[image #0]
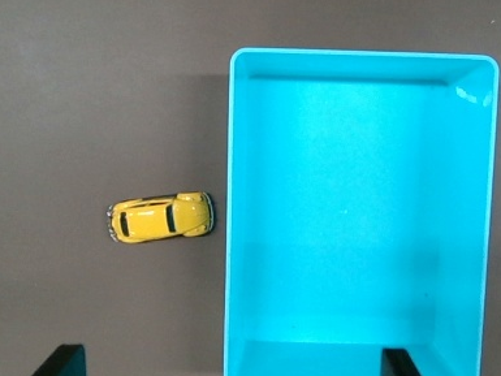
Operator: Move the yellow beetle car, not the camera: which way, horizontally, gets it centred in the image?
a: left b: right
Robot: b
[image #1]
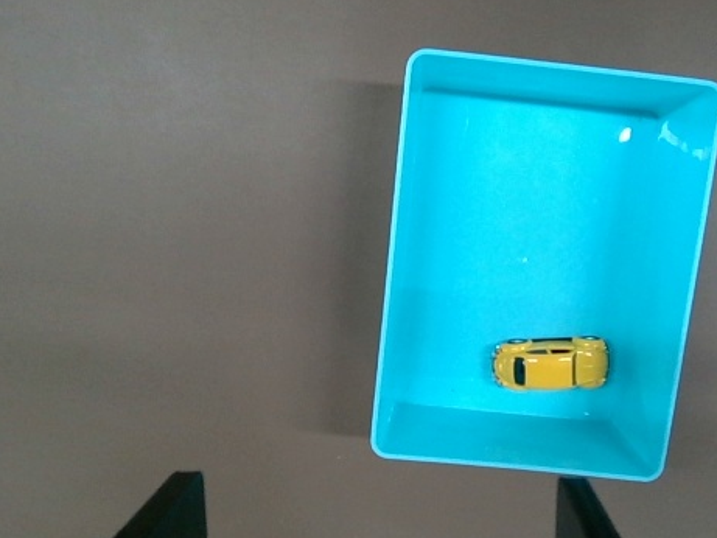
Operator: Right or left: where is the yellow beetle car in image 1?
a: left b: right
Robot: b
